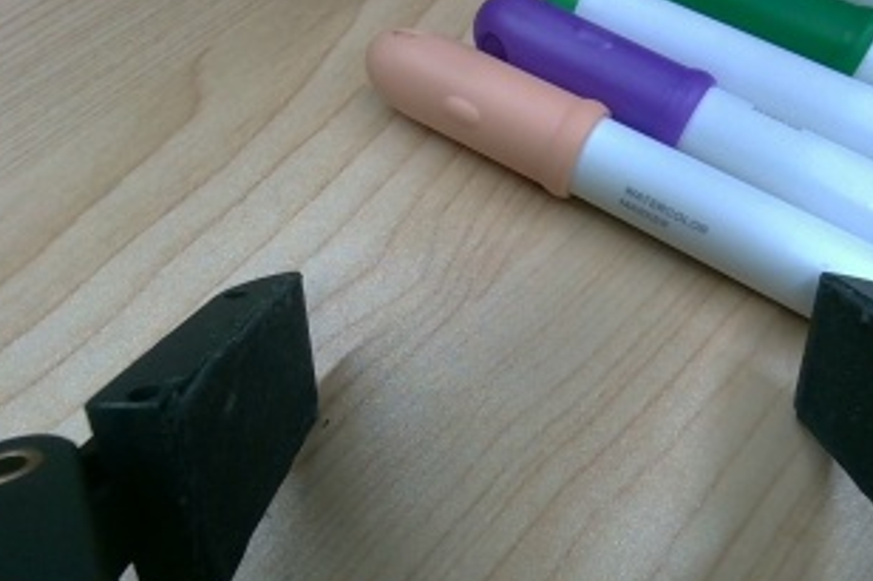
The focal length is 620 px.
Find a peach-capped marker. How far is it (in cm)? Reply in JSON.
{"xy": [480, 103], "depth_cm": 10.9}
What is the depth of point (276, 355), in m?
0.076
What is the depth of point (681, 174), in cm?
10.1
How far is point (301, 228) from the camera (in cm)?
11.4
